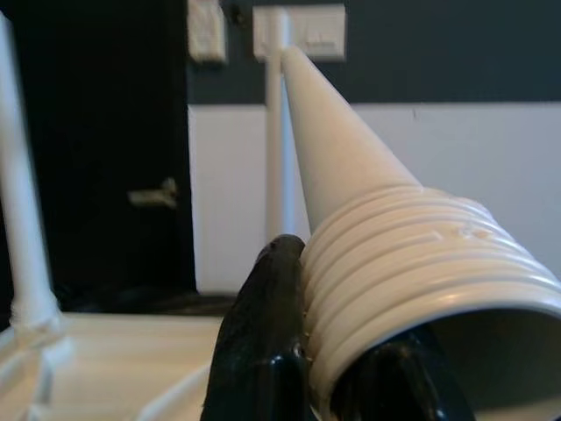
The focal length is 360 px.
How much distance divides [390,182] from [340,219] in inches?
0.58

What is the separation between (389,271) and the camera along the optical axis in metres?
0.059

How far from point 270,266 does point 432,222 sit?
0.104 feet

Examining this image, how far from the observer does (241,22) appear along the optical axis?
593 millimetres

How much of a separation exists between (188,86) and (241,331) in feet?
2.125

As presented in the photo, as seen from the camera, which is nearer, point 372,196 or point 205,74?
point 372,196

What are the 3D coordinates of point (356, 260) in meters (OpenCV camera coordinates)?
(0.014, 0.010, 0.064)

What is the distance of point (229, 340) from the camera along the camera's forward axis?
0.200 ft

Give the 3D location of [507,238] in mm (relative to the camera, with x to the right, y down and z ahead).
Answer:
(42, 6, 65)

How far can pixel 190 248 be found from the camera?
0.686m

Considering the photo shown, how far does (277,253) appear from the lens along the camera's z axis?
7.6 centimetres

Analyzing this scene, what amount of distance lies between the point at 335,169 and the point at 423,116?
55.6 centimetres

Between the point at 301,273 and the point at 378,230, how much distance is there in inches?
0.69

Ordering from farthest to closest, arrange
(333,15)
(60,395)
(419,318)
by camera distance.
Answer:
1. (333,15)
2. (60,395)
3. (419,318)

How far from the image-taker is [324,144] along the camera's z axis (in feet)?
0.331

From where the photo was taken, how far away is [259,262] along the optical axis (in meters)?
0.075

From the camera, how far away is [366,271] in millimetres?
61

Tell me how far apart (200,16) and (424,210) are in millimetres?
643

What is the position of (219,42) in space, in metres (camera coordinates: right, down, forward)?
(-0.103, -0.278, 0.598)

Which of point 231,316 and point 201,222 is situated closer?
point 231,316

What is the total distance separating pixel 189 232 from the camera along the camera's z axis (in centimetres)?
68.6

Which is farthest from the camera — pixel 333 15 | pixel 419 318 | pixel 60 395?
pixel 333 15

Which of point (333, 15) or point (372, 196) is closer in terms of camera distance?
point (372, 196)
